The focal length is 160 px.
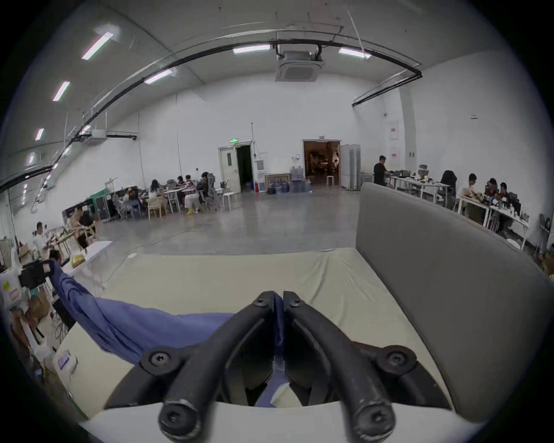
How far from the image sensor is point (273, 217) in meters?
3.70

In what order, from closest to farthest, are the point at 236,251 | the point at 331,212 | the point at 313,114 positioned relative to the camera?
the point at 236,251 < the point at 331,212 < the point at 313,114

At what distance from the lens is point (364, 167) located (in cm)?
650.5

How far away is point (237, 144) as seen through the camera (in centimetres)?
615.1

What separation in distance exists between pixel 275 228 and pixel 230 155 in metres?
4.79

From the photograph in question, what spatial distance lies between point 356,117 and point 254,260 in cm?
762.6

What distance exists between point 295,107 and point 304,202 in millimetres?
4182

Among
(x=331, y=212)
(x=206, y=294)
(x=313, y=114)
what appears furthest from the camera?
(x=313, y=114)

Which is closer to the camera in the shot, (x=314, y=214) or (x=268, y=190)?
(x=314, y=214)

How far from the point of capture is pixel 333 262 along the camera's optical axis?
1.05 metres

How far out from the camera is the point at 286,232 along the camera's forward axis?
9.410ft

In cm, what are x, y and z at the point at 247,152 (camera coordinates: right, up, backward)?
(-125.7, 295.7, -652.1)

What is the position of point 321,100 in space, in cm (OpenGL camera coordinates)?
(185.7, 511.4, -553.0)

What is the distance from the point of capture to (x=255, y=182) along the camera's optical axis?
659.9 centimetres

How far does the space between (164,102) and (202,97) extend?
2.22 metres

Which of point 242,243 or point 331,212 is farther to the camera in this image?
point 331,212

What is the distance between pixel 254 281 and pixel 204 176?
160.74 inches

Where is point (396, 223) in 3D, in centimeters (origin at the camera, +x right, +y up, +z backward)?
(57.4, -0.7, -65.7)

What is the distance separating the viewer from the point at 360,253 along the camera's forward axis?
1.10 metres

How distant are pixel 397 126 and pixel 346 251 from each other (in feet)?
24.46

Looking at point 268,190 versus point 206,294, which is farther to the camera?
point 268,190

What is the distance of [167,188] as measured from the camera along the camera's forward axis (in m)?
4.83

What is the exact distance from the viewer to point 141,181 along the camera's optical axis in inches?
252.44
